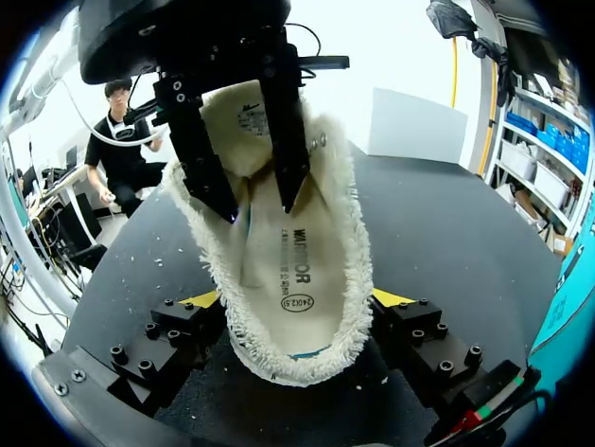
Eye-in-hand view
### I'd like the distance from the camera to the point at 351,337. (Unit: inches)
Roughly 2.8 in.

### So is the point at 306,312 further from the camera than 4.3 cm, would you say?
Yes.

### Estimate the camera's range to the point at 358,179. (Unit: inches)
Roughly 10.8 in.

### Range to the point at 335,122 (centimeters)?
Roughly 10.3 cm.

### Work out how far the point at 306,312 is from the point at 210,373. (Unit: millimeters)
Roughly 68 mm.

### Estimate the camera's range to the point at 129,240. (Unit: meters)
Roughly 0.171 m.

